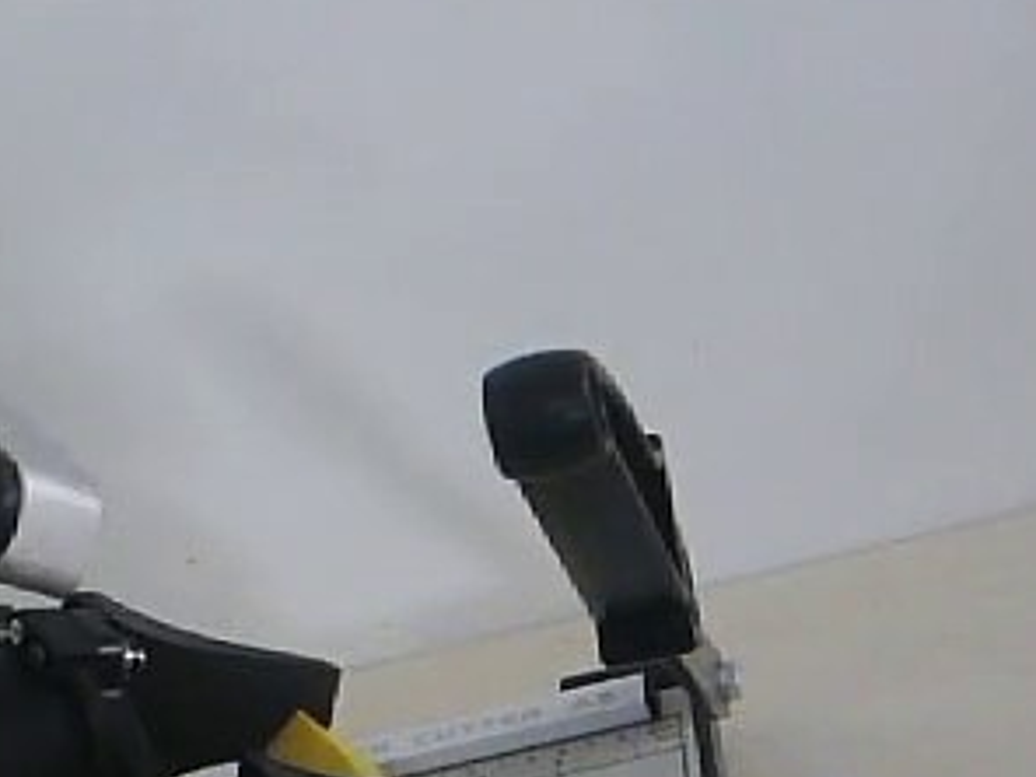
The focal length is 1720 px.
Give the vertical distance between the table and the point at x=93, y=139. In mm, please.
238 mm
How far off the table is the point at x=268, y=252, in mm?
181 mm
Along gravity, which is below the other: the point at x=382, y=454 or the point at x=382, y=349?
The point at x=382, y=454
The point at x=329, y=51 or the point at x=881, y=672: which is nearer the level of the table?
The point at x=881, y=672
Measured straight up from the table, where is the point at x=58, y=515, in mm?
230 mm
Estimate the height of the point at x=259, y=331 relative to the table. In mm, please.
154 mm
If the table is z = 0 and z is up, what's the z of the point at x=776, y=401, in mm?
71 mm
